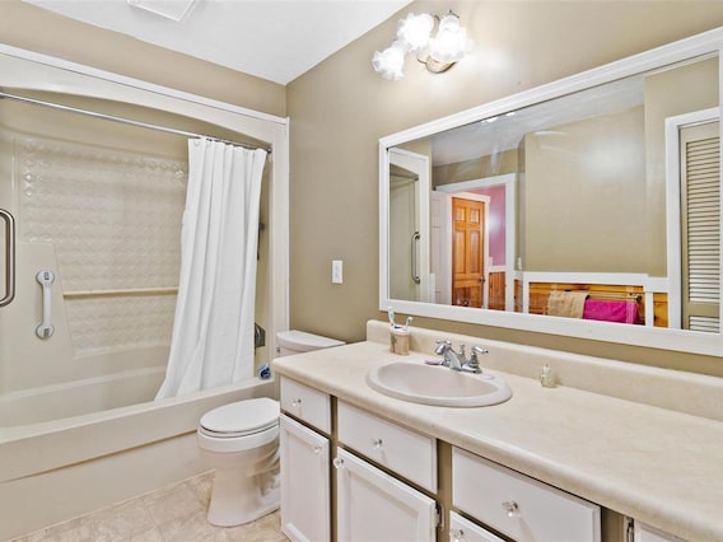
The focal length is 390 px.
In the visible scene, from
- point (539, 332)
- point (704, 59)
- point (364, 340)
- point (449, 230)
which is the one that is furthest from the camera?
point (364, 340)

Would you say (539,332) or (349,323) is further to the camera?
(349,323)

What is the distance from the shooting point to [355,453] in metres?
1.25

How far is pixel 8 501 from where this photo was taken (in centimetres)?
166

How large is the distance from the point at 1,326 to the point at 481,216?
8.53 feet

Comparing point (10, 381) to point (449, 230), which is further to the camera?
point (10, 381)

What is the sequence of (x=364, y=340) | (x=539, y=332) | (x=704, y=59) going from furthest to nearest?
(x=364, y=340), (x=539, y=332), (x=704, y=59)

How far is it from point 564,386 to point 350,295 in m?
1.14

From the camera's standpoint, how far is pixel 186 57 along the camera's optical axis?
222cm

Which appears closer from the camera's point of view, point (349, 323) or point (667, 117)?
point (667, 117)

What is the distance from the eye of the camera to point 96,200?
96.8 inches

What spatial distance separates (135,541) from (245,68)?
99.2 inches

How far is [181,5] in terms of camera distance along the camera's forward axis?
1.78 m

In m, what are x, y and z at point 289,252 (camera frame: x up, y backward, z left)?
(0.12, -2.58, 0.48)

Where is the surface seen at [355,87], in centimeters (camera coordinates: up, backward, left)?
(97, -205, 3)

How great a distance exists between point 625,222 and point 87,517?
2.52 m

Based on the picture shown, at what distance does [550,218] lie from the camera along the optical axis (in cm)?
132

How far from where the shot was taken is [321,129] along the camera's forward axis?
229 centimetres

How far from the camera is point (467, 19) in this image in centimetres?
153

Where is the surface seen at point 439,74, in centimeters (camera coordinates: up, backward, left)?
(83, -164, -33)

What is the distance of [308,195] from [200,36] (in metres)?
1.00

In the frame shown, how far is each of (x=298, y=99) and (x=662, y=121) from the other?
1992 millimetres

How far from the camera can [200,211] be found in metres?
2.29
